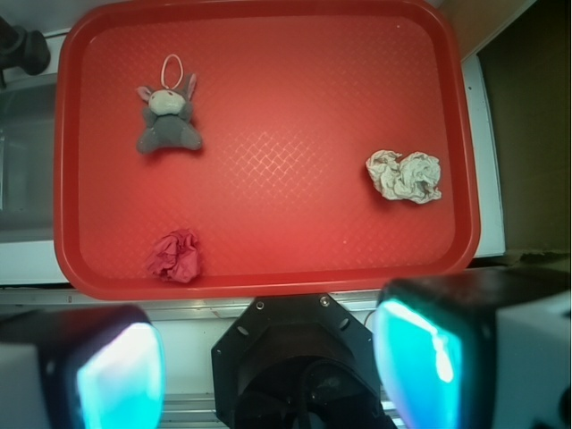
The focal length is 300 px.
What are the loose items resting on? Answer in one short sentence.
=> They are resting on a red plastic tray with raised edges.
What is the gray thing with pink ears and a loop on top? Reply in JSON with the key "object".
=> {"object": "small plush animal"}
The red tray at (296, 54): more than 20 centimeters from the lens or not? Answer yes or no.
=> Yes.
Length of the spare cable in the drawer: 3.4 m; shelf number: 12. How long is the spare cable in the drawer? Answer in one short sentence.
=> The spare cable in the drawer is 3.4 m long.
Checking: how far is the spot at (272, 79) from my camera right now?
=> About 29.7 centimeters.
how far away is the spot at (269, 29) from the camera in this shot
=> About 29.9 centimeters.
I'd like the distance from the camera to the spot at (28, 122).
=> About 30.0 centimeters.
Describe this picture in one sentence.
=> A small gray plush animal, a crumpled white wad and a crumpled pinkish-red wad lie spread out on a red tray, with parts of a gripper at the bottom of the view.
